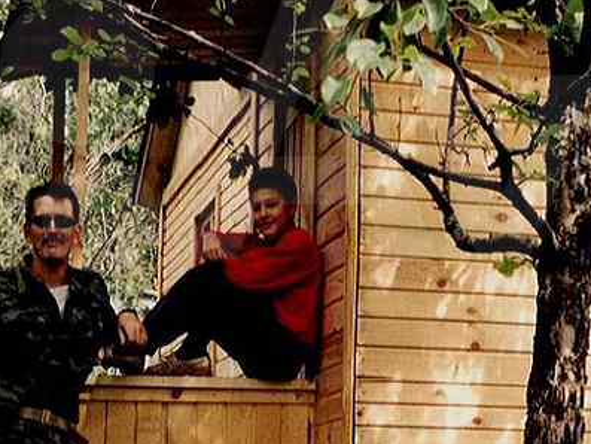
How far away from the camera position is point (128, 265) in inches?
950

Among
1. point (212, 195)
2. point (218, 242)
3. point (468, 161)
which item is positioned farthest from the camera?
point (212, 195)

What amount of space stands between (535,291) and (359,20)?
4.32 m

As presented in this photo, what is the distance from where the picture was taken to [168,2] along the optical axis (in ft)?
27.8

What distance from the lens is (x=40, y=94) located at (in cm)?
2278

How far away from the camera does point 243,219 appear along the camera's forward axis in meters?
11.2

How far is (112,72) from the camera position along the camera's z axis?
30.6 feet

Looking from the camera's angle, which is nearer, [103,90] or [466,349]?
[466,349]

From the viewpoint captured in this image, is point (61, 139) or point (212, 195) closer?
point (61, 139)

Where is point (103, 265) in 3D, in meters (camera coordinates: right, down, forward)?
(-2.81, 0.64, 23.54)

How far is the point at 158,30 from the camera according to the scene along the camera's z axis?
28.4ft

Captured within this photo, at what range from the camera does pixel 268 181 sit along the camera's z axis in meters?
8.28

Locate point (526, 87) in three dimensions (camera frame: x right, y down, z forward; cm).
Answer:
(120, -70, 812)

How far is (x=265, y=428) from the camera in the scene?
26.5 ft

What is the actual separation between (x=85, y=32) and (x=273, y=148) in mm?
3134

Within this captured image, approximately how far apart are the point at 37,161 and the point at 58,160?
547 inches

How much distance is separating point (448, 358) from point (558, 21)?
249cm

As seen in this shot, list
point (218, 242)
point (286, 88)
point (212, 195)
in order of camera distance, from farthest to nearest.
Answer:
point (212, 195) → point (218, 242) → point (286, 88)

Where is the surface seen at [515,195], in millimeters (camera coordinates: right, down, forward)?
(799, -93, 5694)

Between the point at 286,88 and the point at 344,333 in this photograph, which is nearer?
the point at 286,88

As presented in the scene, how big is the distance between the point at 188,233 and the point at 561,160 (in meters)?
8.43

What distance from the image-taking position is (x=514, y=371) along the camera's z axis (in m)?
7.96

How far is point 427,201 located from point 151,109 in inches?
123
